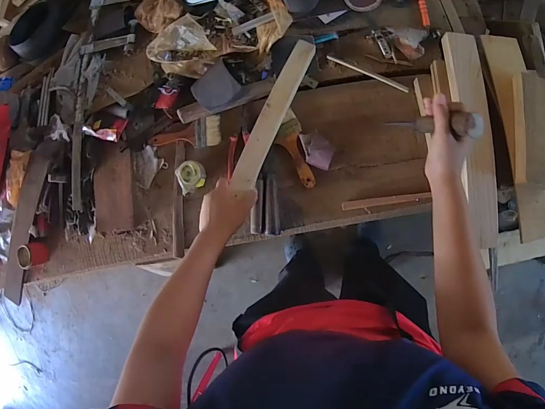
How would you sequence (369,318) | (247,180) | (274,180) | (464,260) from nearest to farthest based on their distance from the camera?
(464,260) → (369,318) → (247,180) → (274,180)

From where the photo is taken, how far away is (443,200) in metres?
0.413

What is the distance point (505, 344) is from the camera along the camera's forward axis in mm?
1221

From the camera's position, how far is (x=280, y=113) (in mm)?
631

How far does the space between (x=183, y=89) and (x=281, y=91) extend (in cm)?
26.5

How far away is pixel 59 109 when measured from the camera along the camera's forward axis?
77.4cm

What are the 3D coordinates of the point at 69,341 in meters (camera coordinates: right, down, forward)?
(-1.231, 0.755, 1.609)

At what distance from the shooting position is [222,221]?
559 millimetres

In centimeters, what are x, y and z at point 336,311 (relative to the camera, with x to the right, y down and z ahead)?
(9.4, 15.9, 47.6)

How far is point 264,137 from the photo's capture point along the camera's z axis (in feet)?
2.045

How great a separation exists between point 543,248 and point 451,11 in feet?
3.868

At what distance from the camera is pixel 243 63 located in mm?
747

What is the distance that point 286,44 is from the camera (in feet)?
2.203

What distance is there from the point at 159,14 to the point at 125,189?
17.44 inches

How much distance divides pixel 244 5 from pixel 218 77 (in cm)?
18.5

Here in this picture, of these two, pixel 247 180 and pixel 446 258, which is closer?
pixel 446 258

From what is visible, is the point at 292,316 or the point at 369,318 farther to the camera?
the point at 292,316

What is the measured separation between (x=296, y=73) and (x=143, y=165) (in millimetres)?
437

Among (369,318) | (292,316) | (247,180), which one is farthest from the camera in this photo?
(247,180)

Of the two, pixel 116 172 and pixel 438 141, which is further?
pixel 116 172

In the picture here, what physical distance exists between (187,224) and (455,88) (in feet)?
2.221

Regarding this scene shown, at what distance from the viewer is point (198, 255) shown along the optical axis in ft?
1.670

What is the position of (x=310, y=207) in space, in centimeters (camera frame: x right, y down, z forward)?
(8.4, 0.6, 74.3)
